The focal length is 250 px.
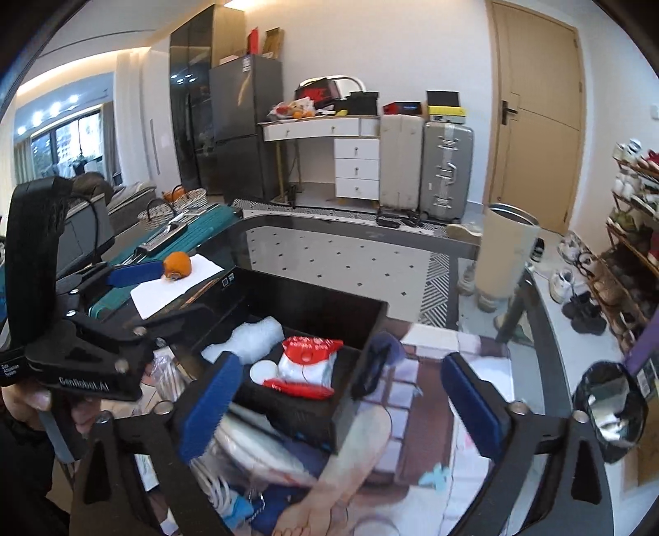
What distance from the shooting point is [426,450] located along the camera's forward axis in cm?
16.9

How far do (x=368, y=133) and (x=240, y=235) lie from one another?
147.4 cm

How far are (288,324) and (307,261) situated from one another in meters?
0.172

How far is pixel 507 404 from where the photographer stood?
0.064m

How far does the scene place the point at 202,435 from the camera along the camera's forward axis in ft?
0.213

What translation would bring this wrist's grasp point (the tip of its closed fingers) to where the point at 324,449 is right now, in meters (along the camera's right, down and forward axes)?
(-0.015, 0.092, 0.040)

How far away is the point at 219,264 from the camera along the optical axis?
43.0 cm

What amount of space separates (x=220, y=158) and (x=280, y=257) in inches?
86.51

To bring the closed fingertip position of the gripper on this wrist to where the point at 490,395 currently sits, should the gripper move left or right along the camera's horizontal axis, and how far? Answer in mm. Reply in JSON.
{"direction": "right", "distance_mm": 50}

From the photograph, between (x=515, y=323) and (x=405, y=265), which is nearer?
(x=515, y=323)

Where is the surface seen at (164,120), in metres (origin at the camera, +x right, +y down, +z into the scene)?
(-2.115, -1.965, 1.955)

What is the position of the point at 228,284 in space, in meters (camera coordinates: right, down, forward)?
(-0.126, -0.001, 0.263)

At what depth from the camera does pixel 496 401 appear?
0.067 metres

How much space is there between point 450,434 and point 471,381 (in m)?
0.144

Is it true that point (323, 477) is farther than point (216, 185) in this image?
No

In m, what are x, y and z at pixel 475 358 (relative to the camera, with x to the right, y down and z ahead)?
(0.149, 0.081, 0.245)

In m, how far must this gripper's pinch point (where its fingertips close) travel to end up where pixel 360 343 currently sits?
0.126

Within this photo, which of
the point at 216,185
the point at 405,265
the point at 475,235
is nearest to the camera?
the point at 405,265

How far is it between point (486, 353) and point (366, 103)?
6.078ft

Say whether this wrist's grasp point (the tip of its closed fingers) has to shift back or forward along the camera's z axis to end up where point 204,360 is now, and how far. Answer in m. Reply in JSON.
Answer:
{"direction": "forward", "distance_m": 0.035}

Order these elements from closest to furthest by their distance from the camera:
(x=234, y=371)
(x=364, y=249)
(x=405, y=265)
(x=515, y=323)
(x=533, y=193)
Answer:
(x=234, y=371) → (x=515, y=323) → (x=405, y=265) → (x=364, y=249) → (x=533, y=193)

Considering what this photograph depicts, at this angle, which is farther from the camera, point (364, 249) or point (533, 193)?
point (533, 193)

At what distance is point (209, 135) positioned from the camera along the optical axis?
6.455 feet

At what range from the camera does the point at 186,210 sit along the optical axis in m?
0.724

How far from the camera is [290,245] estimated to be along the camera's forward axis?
481 mm

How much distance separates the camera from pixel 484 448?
2.39 inches

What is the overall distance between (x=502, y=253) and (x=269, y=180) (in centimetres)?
219.0
